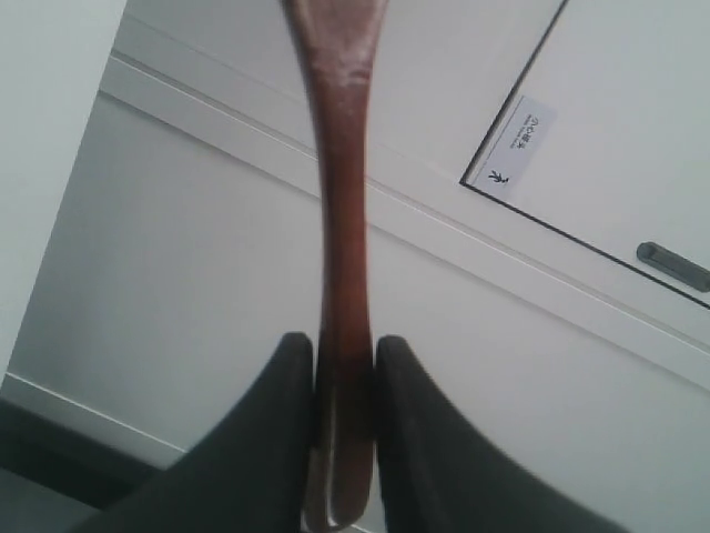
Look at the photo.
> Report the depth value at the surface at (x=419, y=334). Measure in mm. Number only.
928
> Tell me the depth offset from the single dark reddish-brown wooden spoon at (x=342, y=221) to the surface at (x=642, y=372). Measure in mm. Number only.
815
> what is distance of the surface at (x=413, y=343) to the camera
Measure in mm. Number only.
933
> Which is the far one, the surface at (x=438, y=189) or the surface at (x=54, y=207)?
surface at (x=438, y=189)
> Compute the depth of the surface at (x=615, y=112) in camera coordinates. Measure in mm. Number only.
831
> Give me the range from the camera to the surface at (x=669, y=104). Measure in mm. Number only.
824
